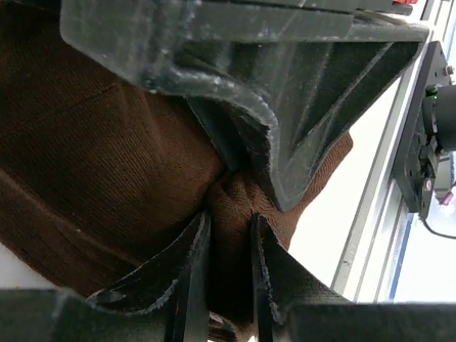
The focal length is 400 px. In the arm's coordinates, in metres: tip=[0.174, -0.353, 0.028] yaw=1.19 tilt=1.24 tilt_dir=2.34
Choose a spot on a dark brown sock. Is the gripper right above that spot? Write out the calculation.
Dark brown sock: at (77, 163)
Where the gripper would land: (196, 224)
Offset right in the image ≈ -0.058 m
Offset up in the image ≈ 0.014 m
Image right, in the arm's axes = (cos(yaw), sin(yaw)) = (cos(1.19), sin(1.19)) = (0.372, 0.928)
Image up, in the arm's axes = (-sin(yaw), cos(yaw)) = (-0.928, 0.372)
Move = offset right × image right + offset up × image up = -0.058 × (0.372, 0.928) + 0.014 × (-0.928, 0.372) = (-0.035, -0.049) m
Target = tip + move = (0.174, -0.353) + (-0.035, -0.049) = (0.139, -0.402) m
Distance to move = √((-0.035)² + (-0.049)²) = 0.060 m
Lined up (within 0.02 m)? 0.060 ≥ 0.02, so no
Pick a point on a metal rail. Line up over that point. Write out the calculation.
Metal rail: at (383, 194)
Where the gripper would land: (196, 224)
Offset right in the image ≈ 0.190 m
Offset up in the image ≈ 0.031 m
Image right, in the arm's axes = (cos(yaw), sin(yaw)) = (cos(1.19), sin(1.19)) = (0.372, 0.928)
Image up, in the arm's axes = (-sin(yaw), cos(yaw)) = (-0.928, 0.372)
Move = offset right × image right + offset up × image up = 0.190 × (0.372, 0.928) + 0.031 × (-0.928, 0.372) = (0.042, 0.188) m
Target = tip + move = (0.174, -0.353) + (0.042, 0.188) = (0.216, -0.165) m
Distance to move = √(0.042² + 0.188²) = 0.193 m
Already lined up (within 0.02 m)? 0.193 ≥ 0.02, so no
